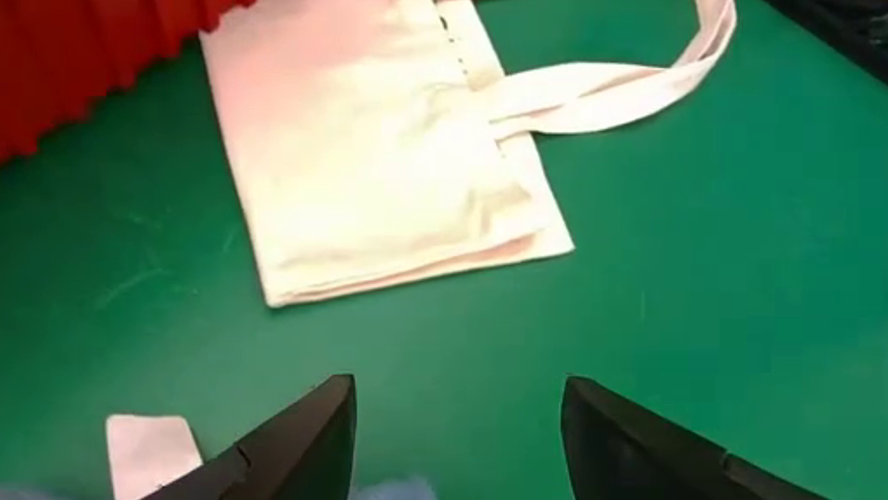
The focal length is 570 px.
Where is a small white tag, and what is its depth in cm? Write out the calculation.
Pixel: (150, 443)
Edges: (111, 461), (197, 450)
Size in the image = √((197 − 111)² + (461 − 450)²) = 87 px
Actual size ≈ 3.6 cm
Depth = focal length × actual size ÷ size in the image = 570 × 3.6 ÷ 87 = 23.6 cm
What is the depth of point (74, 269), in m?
0.28
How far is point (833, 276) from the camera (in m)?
0.36
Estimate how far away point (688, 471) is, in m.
0.07
